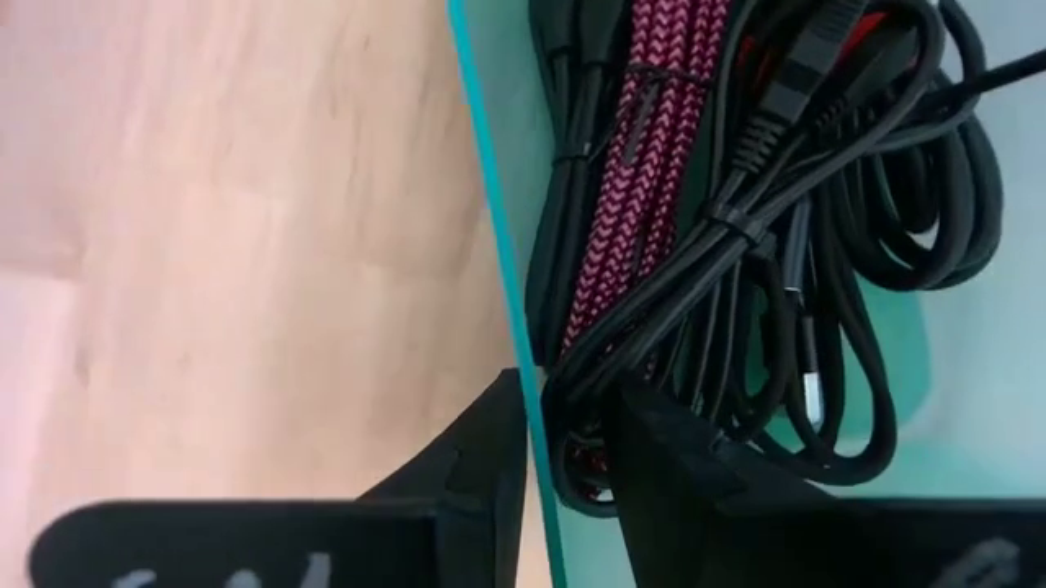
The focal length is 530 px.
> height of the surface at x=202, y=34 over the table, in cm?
Its height is 0.0 centimetres.
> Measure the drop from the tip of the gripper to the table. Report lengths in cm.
The tips are 2.9 centimetres up.
